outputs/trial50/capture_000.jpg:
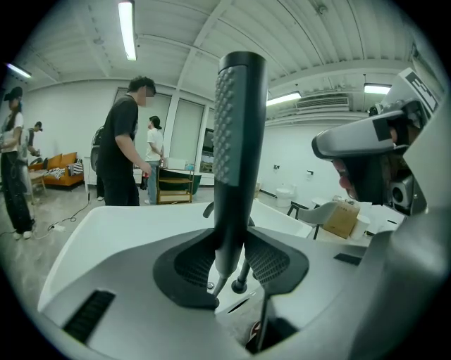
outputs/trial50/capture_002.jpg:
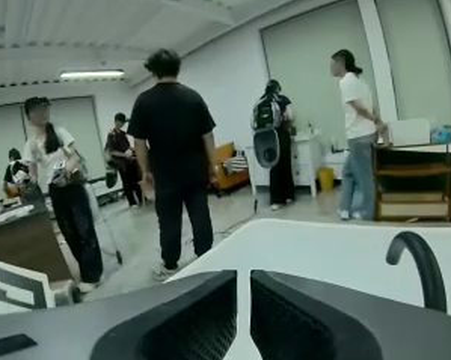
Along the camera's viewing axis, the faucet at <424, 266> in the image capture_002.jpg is 0.19 metres out.
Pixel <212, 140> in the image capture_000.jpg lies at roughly 3.41 metres from the camera.
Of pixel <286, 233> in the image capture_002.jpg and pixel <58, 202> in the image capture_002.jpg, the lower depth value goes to pixel <286, 233> in the image capture_002.jpg.
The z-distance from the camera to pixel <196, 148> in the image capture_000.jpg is 3.18 metres.
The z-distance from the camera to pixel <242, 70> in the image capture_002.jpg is 3.44 metres.
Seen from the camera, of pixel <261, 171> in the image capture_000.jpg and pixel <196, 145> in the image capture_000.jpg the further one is pixel <261, 171> in the image capture_000.jpg.
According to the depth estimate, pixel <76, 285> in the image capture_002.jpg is 1.63 metres from the camera.
